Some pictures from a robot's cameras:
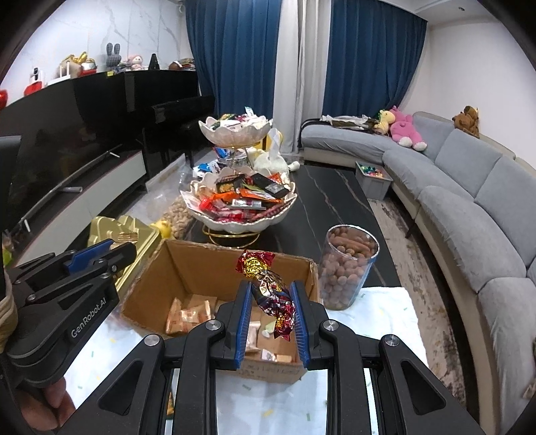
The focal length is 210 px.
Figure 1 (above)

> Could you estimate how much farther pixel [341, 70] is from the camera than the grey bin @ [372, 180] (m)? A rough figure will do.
0.3 m.
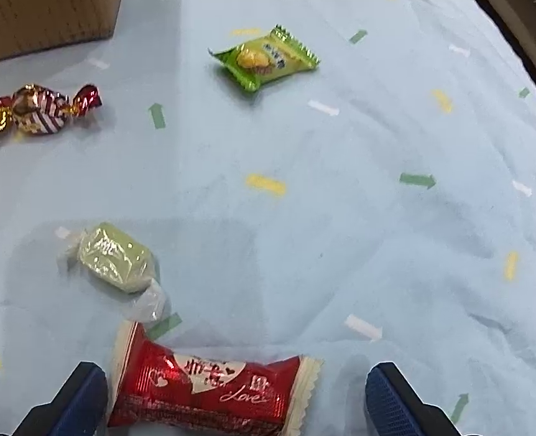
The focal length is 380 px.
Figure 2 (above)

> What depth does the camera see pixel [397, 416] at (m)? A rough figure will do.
0.1 m.
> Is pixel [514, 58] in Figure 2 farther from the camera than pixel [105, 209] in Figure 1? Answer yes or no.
No.
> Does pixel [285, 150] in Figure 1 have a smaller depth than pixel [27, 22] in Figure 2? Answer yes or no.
No.
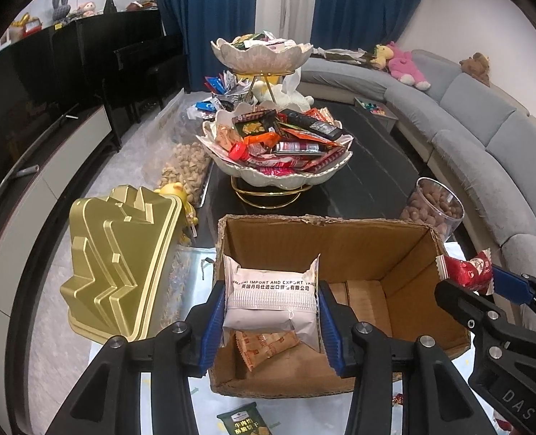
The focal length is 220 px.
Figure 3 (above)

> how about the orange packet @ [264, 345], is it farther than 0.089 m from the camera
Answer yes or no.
Yes.
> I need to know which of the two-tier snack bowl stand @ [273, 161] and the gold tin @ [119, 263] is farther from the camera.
The two-tier snack bowl stand.
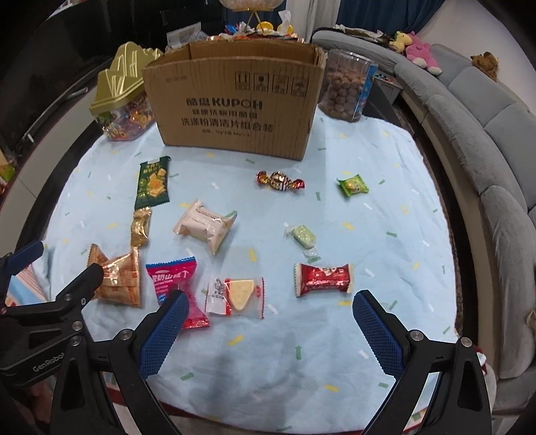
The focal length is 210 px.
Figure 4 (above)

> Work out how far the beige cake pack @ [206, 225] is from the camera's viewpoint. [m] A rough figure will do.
0.2 m.
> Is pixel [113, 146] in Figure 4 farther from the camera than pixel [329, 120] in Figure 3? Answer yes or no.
No.
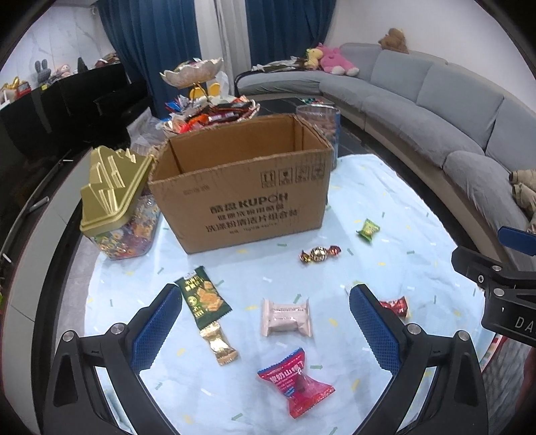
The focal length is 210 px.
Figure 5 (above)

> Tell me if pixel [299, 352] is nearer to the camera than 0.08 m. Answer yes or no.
No.
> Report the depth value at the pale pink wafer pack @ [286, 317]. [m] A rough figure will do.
0.2 m.
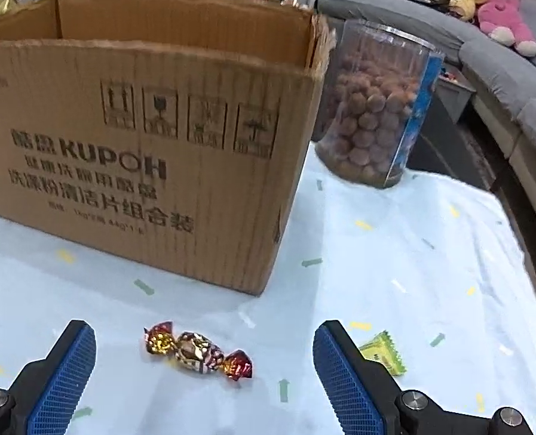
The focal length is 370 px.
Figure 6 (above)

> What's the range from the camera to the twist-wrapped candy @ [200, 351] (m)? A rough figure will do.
0.2 m.
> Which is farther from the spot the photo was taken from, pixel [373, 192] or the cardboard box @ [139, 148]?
Pixel [373, 192].
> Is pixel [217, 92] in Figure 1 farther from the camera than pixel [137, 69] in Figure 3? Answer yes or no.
Yes.
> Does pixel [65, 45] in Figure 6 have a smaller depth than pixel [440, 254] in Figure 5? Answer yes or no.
Yes.
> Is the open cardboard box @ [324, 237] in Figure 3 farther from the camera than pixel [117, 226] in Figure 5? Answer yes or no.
No.
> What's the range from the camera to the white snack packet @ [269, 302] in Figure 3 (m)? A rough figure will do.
0.1 m.
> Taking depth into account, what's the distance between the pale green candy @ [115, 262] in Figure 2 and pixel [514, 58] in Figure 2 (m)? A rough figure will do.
0.3 m.
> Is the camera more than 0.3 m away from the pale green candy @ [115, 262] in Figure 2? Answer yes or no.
No.
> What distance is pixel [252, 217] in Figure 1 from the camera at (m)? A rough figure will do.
0.5 m.
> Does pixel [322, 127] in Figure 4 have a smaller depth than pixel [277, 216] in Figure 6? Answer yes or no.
No.
